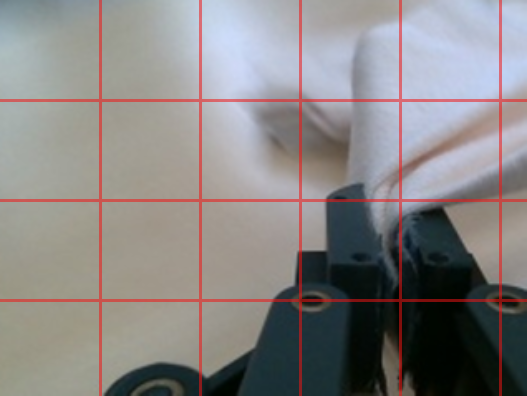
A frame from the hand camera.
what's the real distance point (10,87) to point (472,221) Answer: 38.0 cm
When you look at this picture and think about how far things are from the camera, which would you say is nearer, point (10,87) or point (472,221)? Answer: point (472,221)
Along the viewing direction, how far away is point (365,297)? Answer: 7.9 cm
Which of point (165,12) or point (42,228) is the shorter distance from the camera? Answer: point (42,228)
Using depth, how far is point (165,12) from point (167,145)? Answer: 21.8 cm
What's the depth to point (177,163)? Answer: 28.6 cm
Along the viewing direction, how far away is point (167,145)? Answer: 30.2 cm
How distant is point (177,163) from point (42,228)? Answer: 7.7 cm
